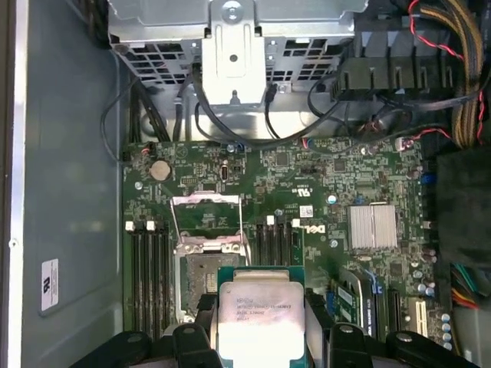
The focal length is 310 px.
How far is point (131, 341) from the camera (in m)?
0.102
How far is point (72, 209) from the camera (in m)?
0.222
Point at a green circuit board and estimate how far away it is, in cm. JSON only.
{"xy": [297, 192], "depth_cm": 30.7}
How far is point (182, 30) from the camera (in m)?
0.236
